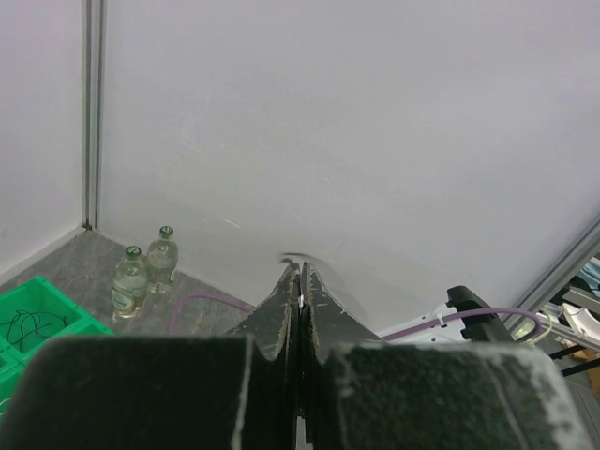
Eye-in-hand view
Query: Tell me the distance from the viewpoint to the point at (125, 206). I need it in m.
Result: 0.919
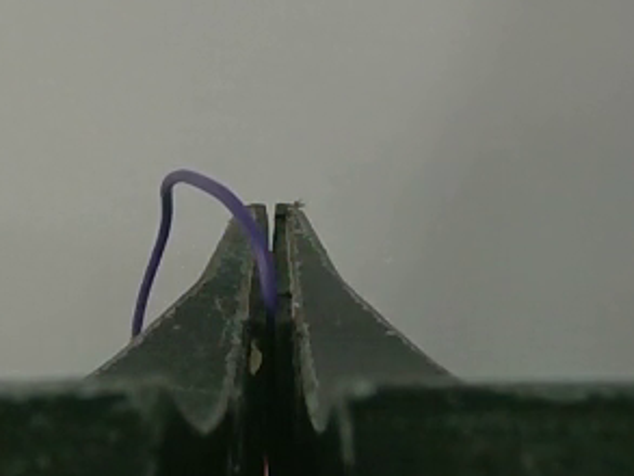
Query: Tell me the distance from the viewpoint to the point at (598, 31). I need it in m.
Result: 0.338
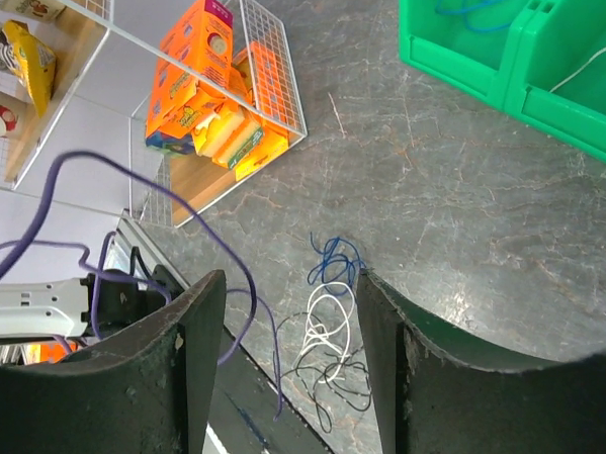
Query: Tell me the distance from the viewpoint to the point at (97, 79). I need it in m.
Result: 0.647
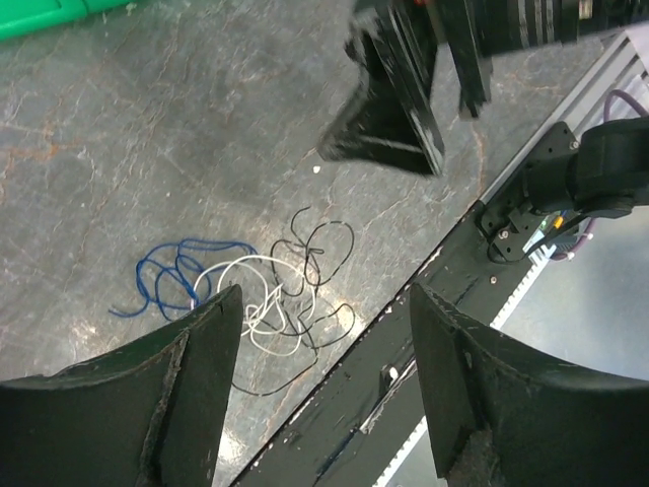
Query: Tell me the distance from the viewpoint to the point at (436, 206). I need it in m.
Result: 0.438
